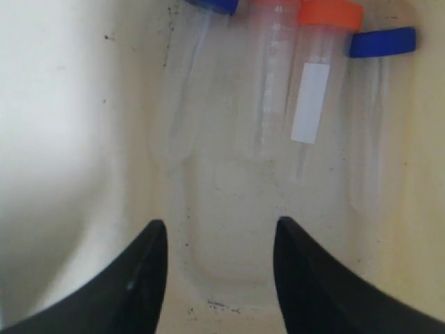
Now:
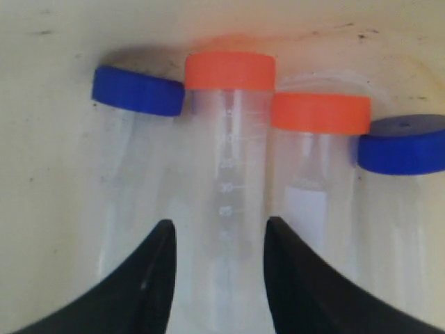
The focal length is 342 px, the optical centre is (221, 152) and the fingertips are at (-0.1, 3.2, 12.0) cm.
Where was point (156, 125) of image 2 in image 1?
[215, 24]
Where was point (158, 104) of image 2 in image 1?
[223, 1]
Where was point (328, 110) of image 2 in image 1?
[335, 11]
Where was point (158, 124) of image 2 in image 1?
[216, 24]
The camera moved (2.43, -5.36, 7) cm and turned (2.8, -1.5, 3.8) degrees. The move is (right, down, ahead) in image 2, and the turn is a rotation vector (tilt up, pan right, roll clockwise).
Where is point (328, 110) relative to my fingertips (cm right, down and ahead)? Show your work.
Same point in image 1: (335, 11)
Lens distortion: small
Corrected for the turn = (335, 11) rotated by (-2.8, 1.5, -3.8) degrees = (334, 22)
Parallax in y = 22 - 110 = -88 px
Pixels from centre = 22 - 152 = -130 px
Depth = (focal length * move down - pixels from centre * move ahead) / parallax = (342 * (-5.36) - (-130) * 7) / (-88) = (-1833.12 - (-910)) / (-88) = -923.12 / (-88) = 10.5 cm
Right of the camera = (x - centre x) * depth / focal length = (328 - 221) * 10.5 / 342 = 3.3 cm
Down from the camera = (y - centre y) * depth / focal length = (110 - 152) * 10.5 / 342 = -1.3 cm
From the fingertips = (right, down, depth) - fingertips = (3.3, -1.3, 10.5) - (-0.1, 3.2, 12.0) = (3.4, -4.5, -1.5) cm
Is that point where the fingertips would close? no
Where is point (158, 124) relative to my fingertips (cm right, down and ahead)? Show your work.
Same point in image 1: (216, 24)
Lens distortion: small
Corrected for the turn = (216, 24) rotated by (-2.8, 1.5, -3.8) degrees = (217, 43)
Parallax in y = 43 - 124 = -81 px
Pixels from centre = 43 - 152 = -109 px
Depth = (focal length * move down - pixels from centre * move ahead) / parallax = (342 * (-5.36) - (-109) * 7) / (-81) = (-1833.12 - (-763)) / (-81) = -1070.12 / (-81) = 13.2 cm
Right of the camera = (x - centre x) * depth / focal length = (158 - 221) * 13.2 / 342 = -2.4 cm
Down from the camera = (y - centre y) * depth / focal length = (124 - 152) * 13.2 / 342 = -1.1 cm
From the fingertips = (right, down, depth) - fingertips = (-2.4, -1.1, 13.2) - (-0.1, 3.2, 12.0) = (-2.3, -4.3, 1.2) cm
Is that point where the fingertips would close? no
